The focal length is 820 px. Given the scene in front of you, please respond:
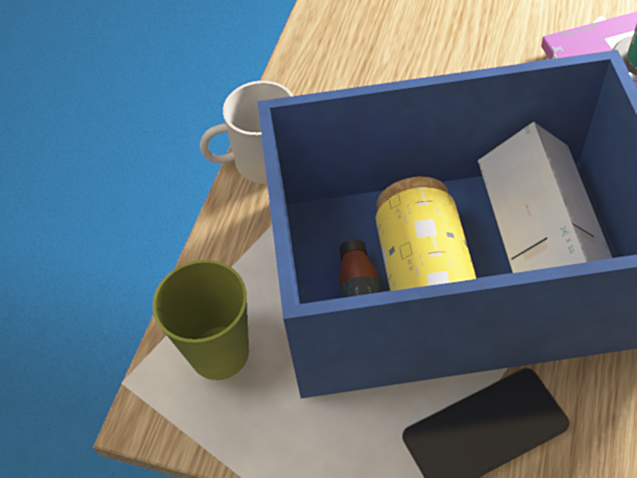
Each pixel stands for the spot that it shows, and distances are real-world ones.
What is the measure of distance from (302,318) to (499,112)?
0.35 meters

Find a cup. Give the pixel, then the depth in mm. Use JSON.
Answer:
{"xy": [204, 314], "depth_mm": 875}

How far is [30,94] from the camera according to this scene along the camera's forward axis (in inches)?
84.99

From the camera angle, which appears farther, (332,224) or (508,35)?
(508,35)

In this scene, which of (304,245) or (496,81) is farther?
(304,245)

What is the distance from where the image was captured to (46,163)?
201.7 cm

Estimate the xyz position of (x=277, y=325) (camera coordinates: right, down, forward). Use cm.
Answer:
(-4.5, 9.4, 89.8)

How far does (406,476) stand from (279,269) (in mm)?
242

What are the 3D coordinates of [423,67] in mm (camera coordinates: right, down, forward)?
(141, -231, 1106)

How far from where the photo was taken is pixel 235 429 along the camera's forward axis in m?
0.83

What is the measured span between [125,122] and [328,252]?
127.5 centimetres

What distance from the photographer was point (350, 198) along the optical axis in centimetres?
98.4

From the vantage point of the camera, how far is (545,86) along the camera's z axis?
87.4 cm

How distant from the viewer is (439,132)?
91.4 cm

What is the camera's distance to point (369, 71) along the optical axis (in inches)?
43.65

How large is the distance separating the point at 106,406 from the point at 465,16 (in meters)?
1.02

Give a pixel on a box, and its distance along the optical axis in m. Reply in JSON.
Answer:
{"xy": [541, 203], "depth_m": 0.854}

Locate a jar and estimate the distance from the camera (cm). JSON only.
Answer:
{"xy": [421, 235], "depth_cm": 84.1}

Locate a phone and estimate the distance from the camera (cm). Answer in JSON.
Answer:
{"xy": [486, 428], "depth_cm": 80.7}

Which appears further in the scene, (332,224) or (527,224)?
(332,224)

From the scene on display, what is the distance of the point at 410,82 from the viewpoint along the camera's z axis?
0.85 meters
